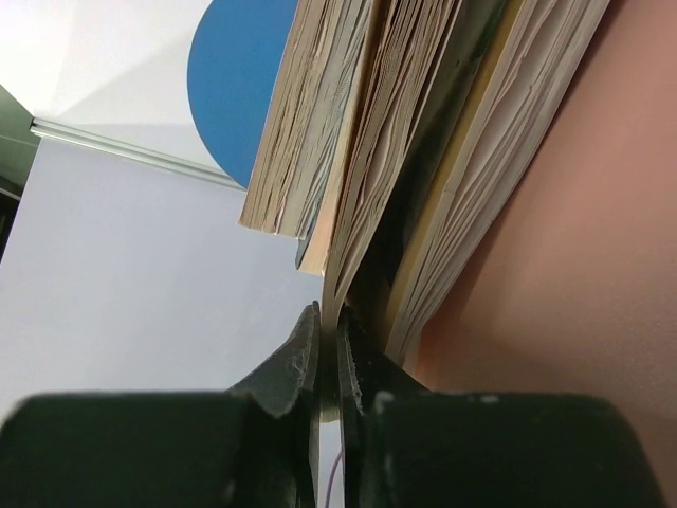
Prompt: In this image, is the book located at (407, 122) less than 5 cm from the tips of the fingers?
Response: No.

